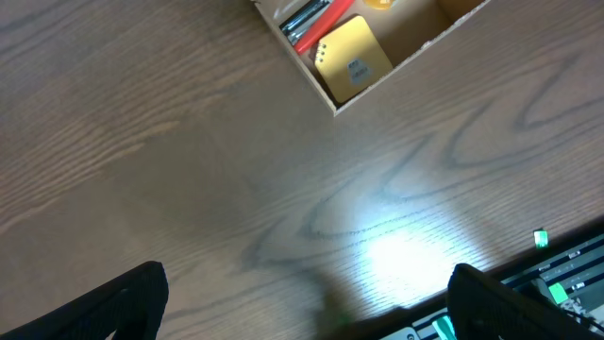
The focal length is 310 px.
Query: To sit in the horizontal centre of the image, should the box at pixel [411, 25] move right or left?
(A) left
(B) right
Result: (A) left
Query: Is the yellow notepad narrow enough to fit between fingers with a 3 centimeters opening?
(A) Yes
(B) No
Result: (B) No
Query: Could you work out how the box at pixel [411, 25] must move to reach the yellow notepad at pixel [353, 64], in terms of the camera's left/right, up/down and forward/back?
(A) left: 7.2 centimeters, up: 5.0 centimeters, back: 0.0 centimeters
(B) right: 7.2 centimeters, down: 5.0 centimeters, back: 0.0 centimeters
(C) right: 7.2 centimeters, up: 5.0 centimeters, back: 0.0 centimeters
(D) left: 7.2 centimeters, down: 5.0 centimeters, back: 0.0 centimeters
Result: (D) left: 7.2 centimeters, down: 5.0 centimeters, back: 0.0 centimeters
